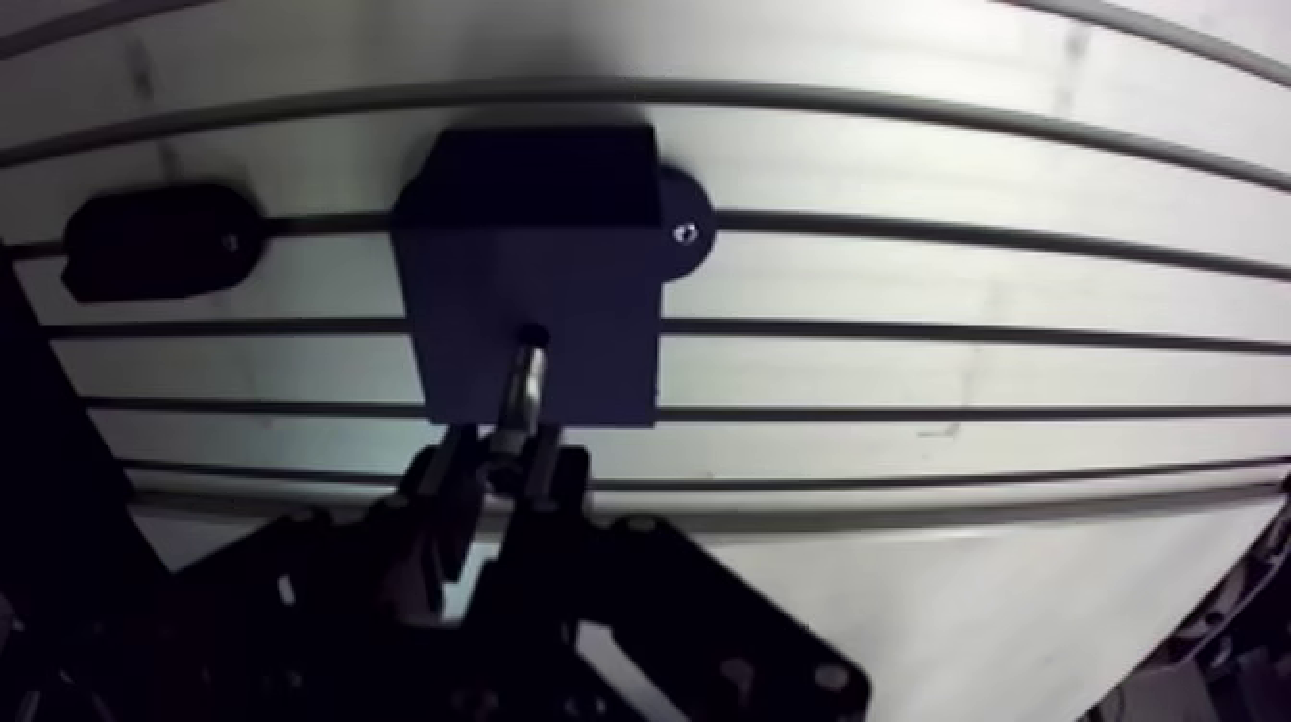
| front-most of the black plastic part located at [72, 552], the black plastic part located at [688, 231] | the black plastic part located at [688, 231] |
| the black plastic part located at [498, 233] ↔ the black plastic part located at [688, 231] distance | 9 cm |
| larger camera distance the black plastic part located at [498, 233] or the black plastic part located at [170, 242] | the black plastic part located at [170, 242] |
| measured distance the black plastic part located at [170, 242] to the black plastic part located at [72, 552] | 22 cm |
